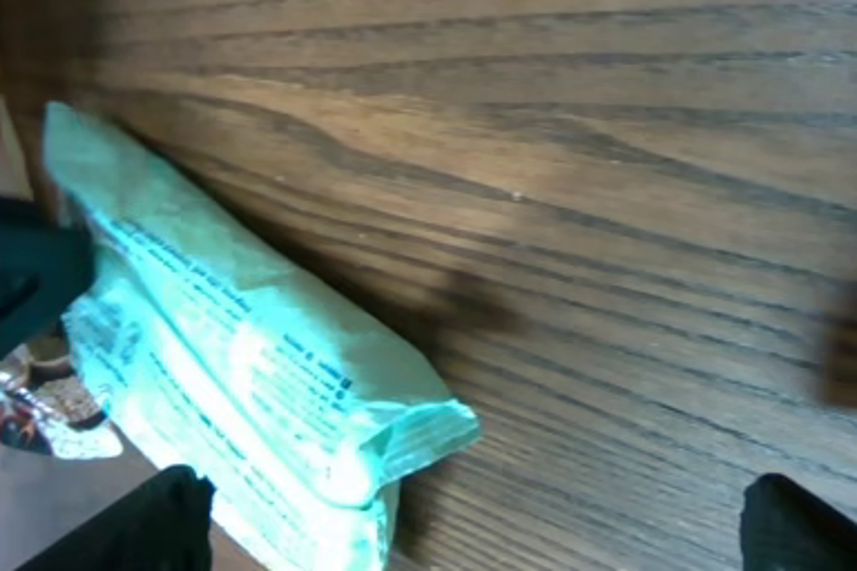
> Under 30 millimetres from my fingertips to the packet @ (257,382)? Reply YES or NO.
NO
